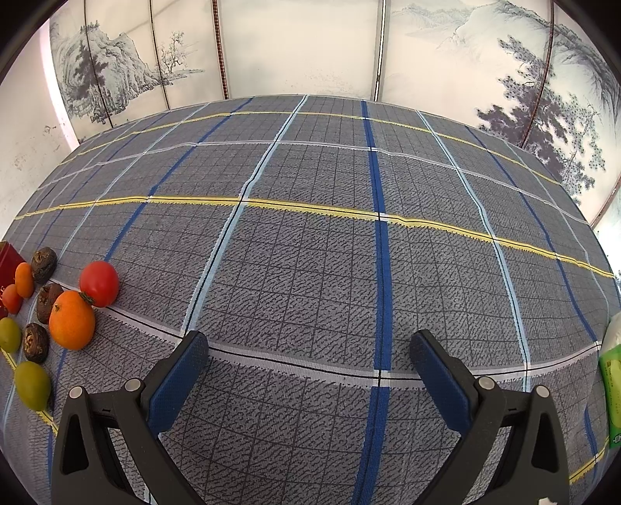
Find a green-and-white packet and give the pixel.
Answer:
[612,383]

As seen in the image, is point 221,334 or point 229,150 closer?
point 221,334

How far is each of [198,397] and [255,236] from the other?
104 millimetres

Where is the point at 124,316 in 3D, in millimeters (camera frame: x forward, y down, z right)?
(117, 33, -119)

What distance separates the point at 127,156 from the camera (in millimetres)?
261

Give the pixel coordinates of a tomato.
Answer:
(99, 282)

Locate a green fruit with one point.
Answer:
(32, 385)

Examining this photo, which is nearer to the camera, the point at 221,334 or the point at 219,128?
the point at 221,334

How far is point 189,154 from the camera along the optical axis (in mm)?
235

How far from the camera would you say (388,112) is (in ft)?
1.040

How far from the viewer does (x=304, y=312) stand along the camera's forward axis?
4.83 inches

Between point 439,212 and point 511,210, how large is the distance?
0.108 m

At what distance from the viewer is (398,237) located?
0.152 meters

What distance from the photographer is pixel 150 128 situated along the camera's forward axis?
330mm

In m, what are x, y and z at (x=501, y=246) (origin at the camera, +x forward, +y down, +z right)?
(0.150, -0.015, 0.158)

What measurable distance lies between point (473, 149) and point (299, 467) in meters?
0.402

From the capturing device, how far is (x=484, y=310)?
11.9 centimetres

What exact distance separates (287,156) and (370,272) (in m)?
0.147

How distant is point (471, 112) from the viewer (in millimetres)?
468

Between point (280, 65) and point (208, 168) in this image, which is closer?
point (208, 168)
